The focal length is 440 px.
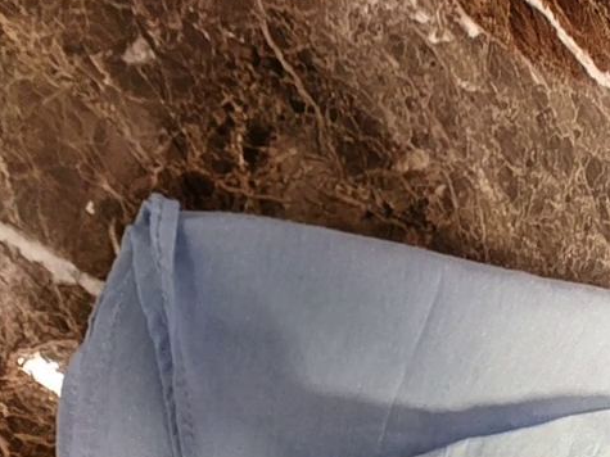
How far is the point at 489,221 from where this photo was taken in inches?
5.30

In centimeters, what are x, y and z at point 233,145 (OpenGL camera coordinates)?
(-1.9, 2.2, -11.3)

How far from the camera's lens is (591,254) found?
150 millimetres

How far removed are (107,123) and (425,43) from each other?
3.82 inches

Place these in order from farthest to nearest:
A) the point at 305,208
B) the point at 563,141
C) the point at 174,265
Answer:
the point at 563,141 → the point at 305,208 → the point at 174,265

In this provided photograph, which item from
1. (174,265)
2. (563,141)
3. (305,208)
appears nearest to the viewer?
(174,265)

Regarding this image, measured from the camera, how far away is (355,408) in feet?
0.37

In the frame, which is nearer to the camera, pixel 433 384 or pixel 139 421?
pixel 139 421

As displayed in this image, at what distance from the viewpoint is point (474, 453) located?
12.4cm

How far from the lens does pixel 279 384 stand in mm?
107

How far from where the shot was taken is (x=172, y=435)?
100 millimetres

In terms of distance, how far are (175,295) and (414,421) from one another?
3.05 inches

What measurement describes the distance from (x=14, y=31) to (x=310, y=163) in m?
0.09

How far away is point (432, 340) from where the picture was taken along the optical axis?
0.12 m

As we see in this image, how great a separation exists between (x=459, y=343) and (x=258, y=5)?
0.11 metres

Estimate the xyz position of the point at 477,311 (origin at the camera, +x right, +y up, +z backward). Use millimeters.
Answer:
(51, -24, -121)

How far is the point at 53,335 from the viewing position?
10.1 cm

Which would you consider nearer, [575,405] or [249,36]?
[249,36]

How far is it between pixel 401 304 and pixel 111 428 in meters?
0.08

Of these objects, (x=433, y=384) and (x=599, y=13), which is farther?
(x=599, y=13)

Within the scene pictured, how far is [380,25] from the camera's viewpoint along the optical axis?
0.405 feet

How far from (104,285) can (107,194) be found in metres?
0.02

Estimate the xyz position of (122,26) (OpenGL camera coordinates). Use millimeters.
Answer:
(-49, 55, -104)
